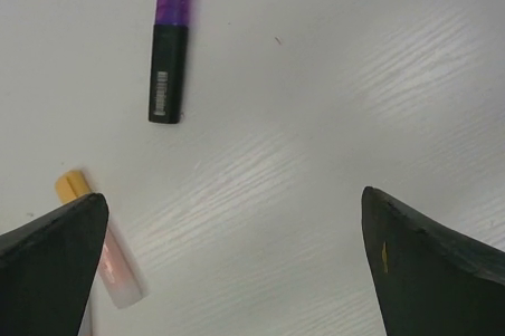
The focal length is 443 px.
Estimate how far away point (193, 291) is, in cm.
33.2
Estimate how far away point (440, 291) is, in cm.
8.8
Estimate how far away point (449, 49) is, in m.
0.275
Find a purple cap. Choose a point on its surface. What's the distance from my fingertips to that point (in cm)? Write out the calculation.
Where the fingertips would meet: pixel (232, 200), depth ≈ 14.9 cm
Purple cap: pixel (174, 1), depth ≈ 31.9 cm
Ahead = object depth - fingertip depth = 31.9 - 14.9 = 17.0 cm
Right of the fingertips ≈ -4.8 cm
Down from the fingertips ≈ -12.2 cm
Total distance = √(ahead² + right² + down²) = √(17.0² + (-4.8)² + (-12.2)²) = 21.5 cm
